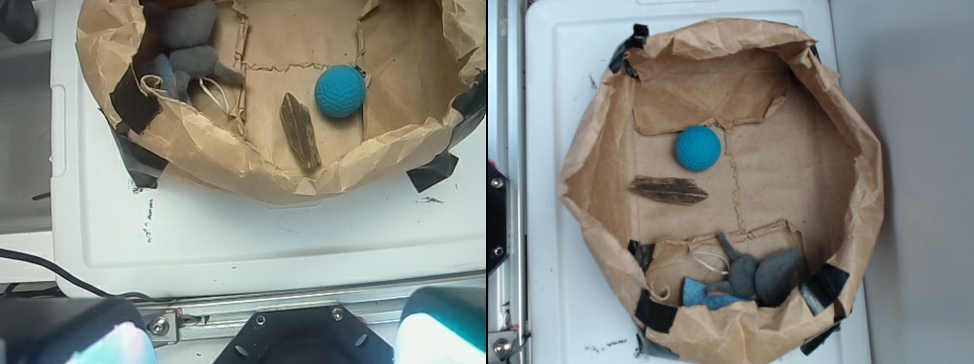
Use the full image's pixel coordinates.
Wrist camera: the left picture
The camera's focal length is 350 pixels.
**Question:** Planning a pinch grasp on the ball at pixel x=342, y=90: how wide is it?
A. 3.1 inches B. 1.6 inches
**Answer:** B. 1.6 inches

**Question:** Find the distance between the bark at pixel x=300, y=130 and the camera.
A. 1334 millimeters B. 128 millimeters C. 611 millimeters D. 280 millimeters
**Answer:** D. 280 millimeters

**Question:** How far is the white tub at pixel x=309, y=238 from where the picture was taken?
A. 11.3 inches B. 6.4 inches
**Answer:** A. 11.3 inches

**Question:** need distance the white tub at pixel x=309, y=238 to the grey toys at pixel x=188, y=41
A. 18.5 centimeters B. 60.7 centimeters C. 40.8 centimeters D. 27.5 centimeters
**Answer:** A. 18.5 centimeters

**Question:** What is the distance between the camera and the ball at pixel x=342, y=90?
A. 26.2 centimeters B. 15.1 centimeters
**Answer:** A. 26.2 centimeters

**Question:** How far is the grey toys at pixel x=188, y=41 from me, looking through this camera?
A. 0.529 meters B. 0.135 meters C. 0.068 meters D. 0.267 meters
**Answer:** D. 0.267 meters

